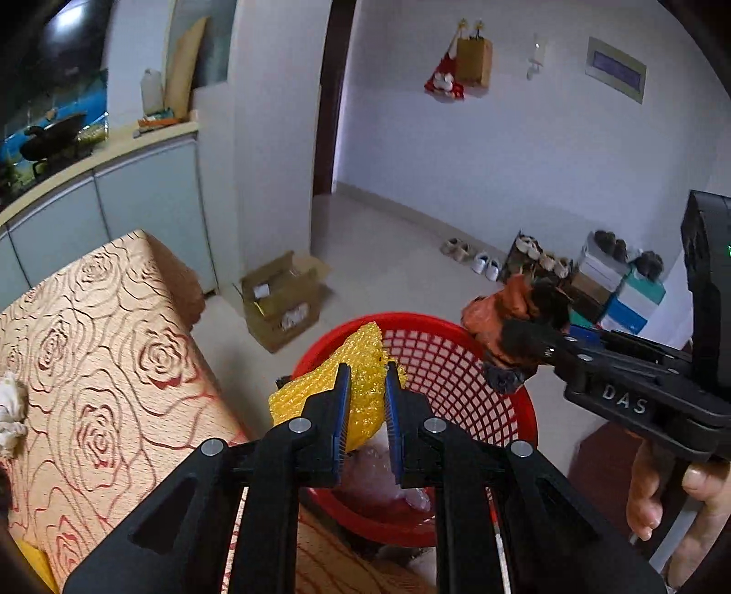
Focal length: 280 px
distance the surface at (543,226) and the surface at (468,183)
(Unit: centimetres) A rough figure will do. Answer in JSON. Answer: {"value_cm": 55}
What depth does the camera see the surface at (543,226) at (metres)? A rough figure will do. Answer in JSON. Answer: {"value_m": 1.43}
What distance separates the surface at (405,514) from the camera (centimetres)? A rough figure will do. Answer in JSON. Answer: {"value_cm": 23}
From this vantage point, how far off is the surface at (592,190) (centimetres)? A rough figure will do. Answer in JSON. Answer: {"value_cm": 111}
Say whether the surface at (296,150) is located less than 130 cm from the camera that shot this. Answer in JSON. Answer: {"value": true}
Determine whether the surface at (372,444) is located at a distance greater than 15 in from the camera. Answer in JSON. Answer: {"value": false}
